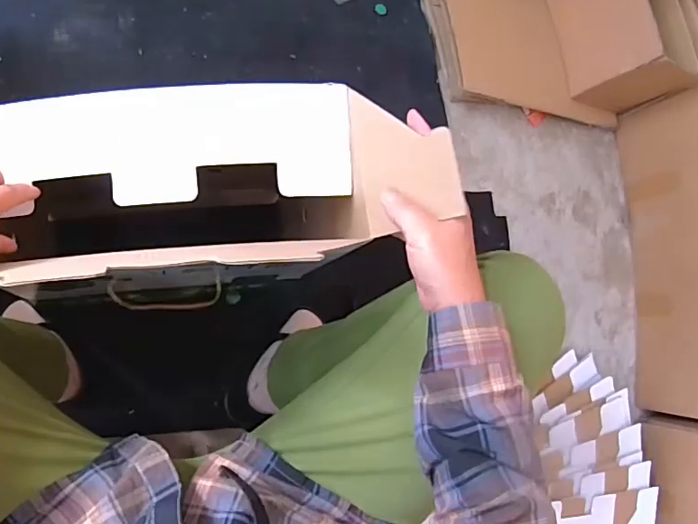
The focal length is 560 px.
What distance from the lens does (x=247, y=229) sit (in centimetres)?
76.8

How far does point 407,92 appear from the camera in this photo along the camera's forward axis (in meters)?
0.931

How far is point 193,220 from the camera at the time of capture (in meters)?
0.740

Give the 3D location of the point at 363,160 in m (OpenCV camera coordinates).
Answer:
(0.015, -0.086, 0.472)

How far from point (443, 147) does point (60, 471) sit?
1.331ft

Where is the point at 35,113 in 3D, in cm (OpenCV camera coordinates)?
(-25.0, -13.3, 39.7)

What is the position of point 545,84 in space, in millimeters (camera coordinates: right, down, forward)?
(395, -334, 978)

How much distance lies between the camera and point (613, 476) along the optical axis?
86.9 centimetres

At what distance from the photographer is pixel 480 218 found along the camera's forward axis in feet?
3.054

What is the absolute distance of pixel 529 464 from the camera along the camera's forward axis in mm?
369

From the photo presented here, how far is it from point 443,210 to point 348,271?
425 mm

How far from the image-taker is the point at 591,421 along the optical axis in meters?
0.900

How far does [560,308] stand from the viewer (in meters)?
0.481

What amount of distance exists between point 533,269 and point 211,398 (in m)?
0.571

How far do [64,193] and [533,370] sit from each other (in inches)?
24.61

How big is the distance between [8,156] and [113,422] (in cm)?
43.0

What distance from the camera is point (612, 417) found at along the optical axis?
910 millimetres
